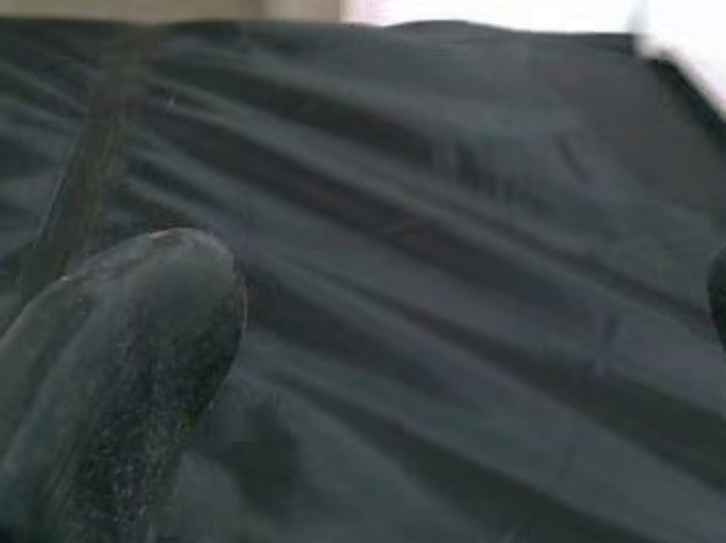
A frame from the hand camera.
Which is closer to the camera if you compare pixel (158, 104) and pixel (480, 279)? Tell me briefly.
Pixel (480, 279), it seems.
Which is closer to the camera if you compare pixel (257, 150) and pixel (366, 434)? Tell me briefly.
Pixel (366, 434), it seems.
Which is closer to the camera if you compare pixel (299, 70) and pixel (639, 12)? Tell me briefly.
Pixel (299, 70), it seems.
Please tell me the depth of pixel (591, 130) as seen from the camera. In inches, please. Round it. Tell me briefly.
Maybe 18 inches.
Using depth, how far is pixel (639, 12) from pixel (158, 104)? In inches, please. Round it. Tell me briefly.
Close to 15 inches.
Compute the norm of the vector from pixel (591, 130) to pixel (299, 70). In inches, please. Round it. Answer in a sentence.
It's about 7 inches.
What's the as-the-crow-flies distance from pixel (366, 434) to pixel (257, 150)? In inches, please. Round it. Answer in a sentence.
I get 7 inches.
